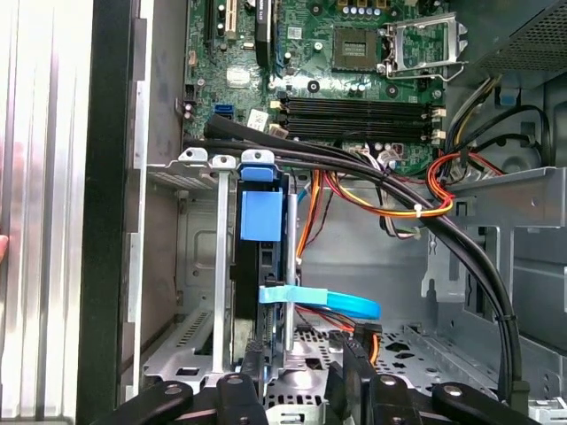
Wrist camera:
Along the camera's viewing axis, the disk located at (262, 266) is 0.191 m out.
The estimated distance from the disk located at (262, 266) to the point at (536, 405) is 0.162 m.
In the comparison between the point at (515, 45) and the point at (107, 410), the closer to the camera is the point at (107, 410).
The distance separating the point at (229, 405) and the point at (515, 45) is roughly 0.318 m.
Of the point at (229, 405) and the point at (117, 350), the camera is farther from the point at (117, 350).
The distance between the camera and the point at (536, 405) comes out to 0.182 m.
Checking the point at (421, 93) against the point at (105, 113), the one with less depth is the point at (105, 113).
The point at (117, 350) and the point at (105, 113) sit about 0.114 m from each other.
